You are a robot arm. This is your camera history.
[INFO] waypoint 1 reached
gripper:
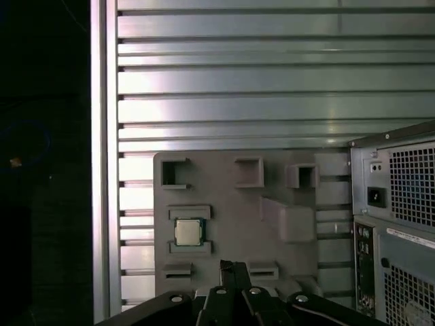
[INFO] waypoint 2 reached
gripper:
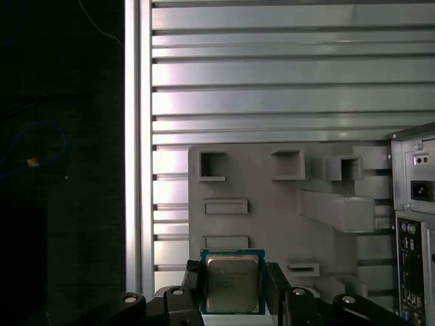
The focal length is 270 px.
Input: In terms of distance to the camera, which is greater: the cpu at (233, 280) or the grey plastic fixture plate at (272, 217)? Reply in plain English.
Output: The grey plastic fixture plate, it's more distant.
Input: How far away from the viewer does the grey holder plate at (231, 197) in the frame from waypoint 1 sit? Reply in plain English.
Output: The grey holder plate at (231, 197) in the frame from waypoint 1 sits about 36.1 cm away.
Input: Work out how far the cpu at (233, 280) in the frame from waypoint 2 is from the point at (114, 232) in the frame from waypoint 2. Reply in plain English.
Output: 117.5 cm or so.
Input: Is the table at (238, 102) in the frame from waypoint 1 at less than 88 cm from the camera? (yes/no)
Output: yes
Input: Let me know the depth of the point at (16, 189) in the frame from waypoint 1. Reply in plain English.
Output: Depth: 120.2 cm.
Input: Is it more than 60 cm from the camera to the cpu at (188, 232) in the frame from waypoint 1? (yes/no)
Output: no
